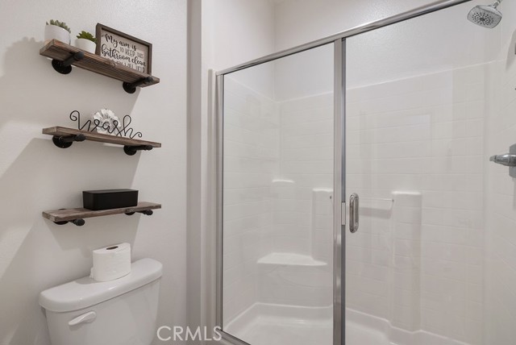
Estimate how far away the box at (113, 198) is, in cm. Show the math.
Edge pixels: (82, 200), (138, 198)
Physical span ≈ 25.7 cm
Apparent span = √((138 - 82)² + (200 - 198)²) = 56 px
Focal length ≈ 230 px
Depth = focal length × physical span / apparent span = 230 × 25.7 / 56 = 105.6 cm
